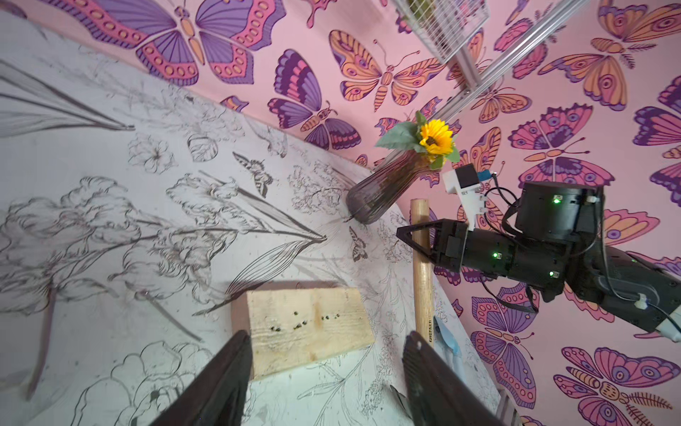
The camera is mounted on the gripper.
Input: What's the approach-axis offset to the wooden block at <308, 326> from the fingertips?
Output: 5.5 inches
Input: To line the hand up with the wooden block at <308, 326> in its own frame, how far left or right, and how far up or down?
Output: 1.0 inches to the left / 6.6 inches down
